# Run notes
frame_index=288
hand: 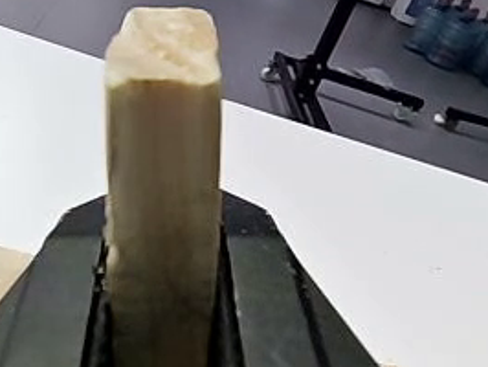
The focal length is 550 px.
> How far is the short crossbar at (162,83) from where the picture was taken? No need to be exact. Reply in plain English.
The depth at the short crossbar at (162,83) is 58 mm.
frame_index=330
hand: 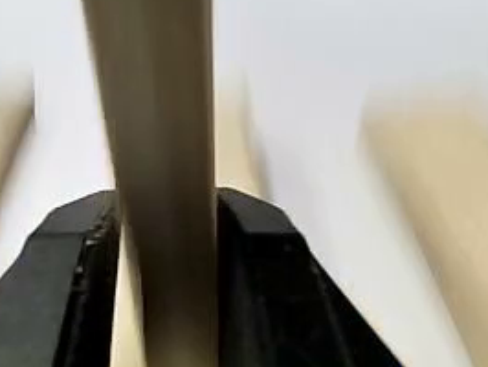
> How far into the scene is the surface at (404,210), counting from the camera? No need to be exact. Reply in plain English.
The estimated depth of the surface at (404,210) from the camera is 200 mm.
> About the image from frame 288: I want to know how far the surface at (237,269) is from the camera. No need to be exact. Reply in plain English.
Judging by eye, the surface at (237,269) is 71 mm from the camera.
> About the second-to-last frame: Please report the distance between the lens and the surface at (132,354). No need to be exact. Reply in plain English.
The depth at the surface at (132,354) is 69 mm.
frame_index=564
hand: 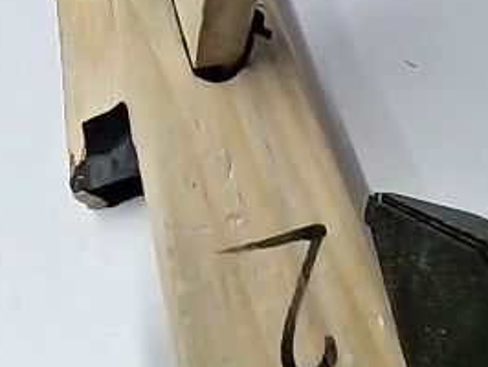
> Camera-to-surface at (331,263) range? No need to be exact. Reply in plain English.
The surface at (331,263) appears at a camera distance of 108 mm.
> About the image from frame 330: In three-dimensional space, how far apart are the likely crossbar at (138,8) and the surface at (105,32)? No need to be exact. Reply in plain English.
The surface at (105,32) lies at a distance from the likely crossbar at (138,8) of about 5 mm.
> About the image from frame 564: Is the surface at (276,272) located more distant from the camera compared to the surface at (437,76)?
no
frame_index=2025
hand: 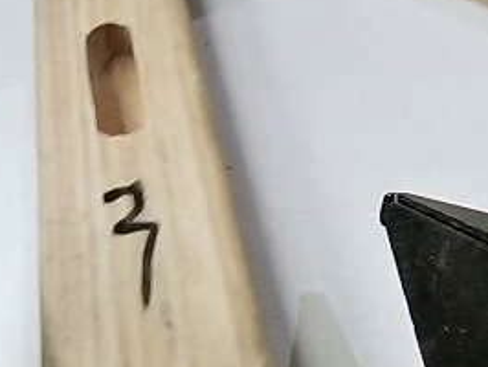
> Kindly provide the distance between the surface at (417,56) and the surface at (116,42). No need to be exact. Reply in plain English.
The estimated distance from the surface at (116,42) to the surface at (417,56) is 77 mm.
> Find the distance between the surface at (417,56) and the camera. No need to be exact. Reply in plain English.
Relative to the camera, the surface at (417,56) sits at a depth of 148 mm.
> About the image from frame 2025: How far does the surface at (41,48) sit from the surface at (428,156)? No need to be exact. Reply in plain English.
Measured point to point, the surface at (428,156) and the surface at (41,48) are 92 mm apart.
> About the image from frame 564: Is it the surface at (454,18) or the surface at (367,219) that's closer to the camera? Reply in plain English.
Depth-wise, of the surface at (454,18) and the surface at (367,219), the nearer is the surface at (367,219).
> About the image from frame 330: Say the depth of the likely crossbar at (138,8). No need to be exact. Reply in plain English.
Seen from the camera, the likely crossbar at (138,8) lies at a depth of 58 mm.
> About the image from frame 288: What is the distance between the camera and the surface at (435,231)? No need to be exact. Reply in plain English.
The surface at (435,231) is at a depth of 399 mm.
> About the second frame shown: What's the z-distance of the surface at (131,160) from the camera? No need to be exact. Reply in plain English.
The estimated depth of the surface at (131,160) from the camera is 69 mm.
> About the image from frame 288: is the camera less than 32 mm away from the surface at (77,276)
no
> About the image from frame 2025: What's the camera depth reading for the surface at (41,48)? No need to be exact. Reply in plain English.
The estimated depth of the surface at (41,48) from the camera is 124 mm.
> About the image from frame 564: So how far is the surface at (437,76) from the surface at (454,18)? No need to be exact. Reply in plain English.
Between the surface at (437,76) and the surface at (454,18), the distance is 16 mm.
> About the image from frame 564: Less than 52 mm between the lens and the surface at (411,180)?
no
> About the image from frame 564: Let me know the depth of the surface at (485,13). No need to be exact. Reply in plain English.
The z-distance from the camera to the surface at (485,13) is 138 mm.
